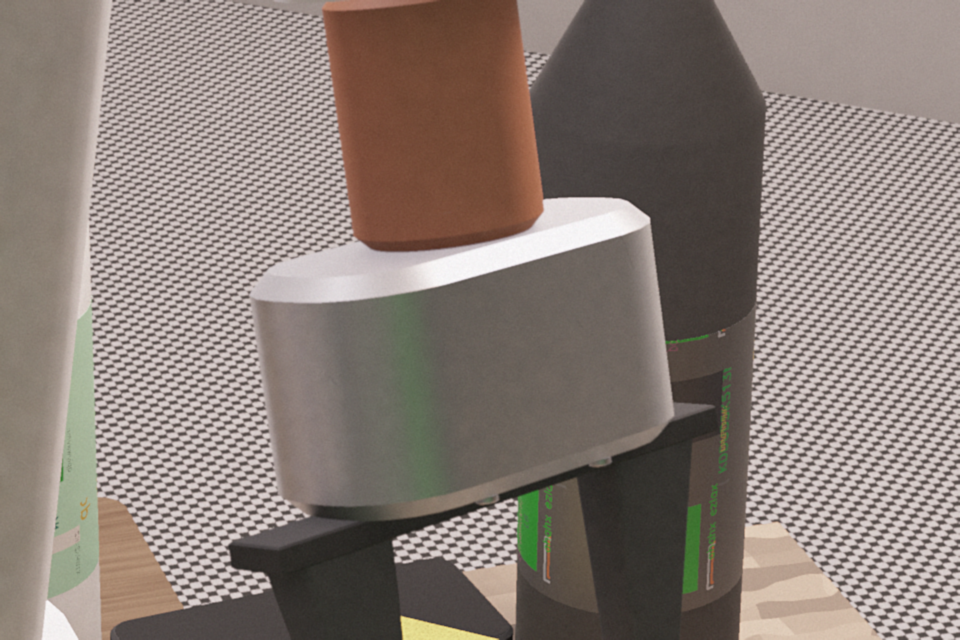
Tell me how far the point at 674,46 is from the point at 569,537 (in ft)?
0.649

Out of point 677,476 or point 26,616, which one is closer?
point 677,476

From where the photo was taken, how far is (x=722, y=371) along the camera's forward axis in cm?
143.4

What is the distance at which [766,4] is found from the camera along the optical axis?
152.24 inches

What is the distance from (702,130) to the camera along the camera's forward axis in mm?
1387

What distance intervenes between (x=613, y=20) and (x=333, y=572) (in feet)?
2.012

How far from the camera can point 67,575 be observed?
147.2 cm

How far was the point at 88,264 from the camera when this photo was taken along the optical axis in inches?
56.73

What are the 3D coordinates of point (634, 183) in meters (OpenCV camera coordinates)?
(0.055, -0.049, 1.390)

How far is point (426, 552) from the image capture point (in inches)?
118.95

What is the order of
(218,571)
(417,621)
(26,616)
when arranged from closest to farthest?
(26,616) → (417,621) → (218,571)

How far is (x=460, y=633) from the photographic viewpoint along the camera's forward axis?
1.449 m

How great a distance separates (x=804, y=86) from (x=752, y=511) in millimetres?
891

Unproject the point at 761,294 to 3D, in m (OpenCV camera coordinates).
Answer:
(0.252, -0.023, 3.464)

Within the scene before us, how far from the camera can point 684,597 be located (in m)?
1.467

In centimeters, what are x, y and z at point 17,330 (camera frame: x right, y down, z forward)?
(-12.2, 0.3, 102.4)

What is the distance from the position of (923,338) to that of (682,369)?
6.522ft

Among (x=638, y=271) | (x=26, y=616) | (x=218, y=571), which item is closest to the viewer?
(x=638, y=271)

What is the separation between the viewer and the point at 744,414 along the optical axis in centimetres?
145.8

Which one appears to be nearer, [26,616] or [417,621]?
[26,616]

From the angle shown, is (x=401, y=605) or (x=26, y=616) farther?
(x=401, y=605)

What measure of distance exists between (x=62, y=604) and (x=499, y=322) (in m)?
0.696

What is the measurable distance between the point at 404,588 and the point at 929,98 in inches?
93.03
